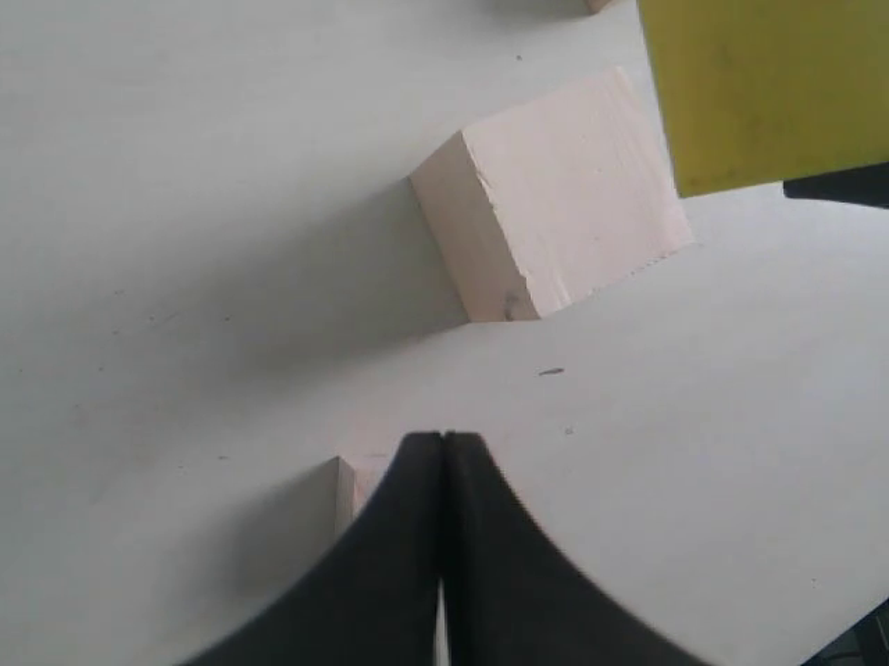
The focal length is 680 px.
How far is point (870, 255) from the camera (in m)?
0.417
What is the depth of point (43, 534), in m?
0.280
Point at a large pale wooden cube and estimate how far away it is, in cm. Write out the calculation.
Position in the image: (547, 200)
Edge pixels: (512, 109), (590, 293)
Span in pixels = √((590 - 512)² + (293 - 109)²) = 200 px
Actual span ≈ 7.8 cm
Distance = focal length · actual span / span in pixels = 680 · 7.8 / 200 = 26.5 cm
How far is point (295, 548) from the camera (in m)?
0.309
